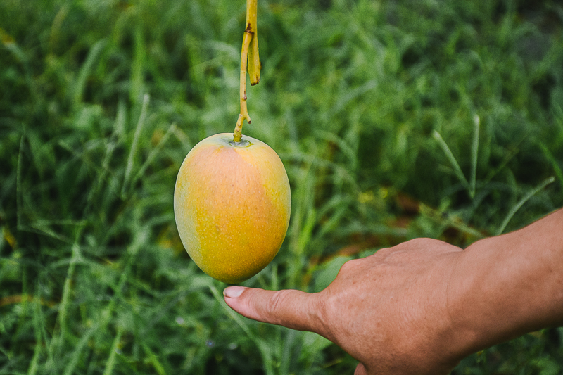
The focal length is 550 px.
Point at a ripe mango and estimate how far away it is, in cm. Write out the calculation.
Pixel: (231, 206)
Edges: (230, 133), (233, 282)
Apparent size = sqrt((233 - 230)**2 + (282 - 133)**2) = 149 px
Actual size ~ 10.8 cm
Distance from the camera = focal length * actual size / apparent size = 550 * 10.8 / 149 = 39.9 cm
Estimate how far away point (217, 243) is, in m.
0.401
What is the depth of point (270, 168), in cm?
40.1
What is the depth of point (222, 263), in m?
0.410
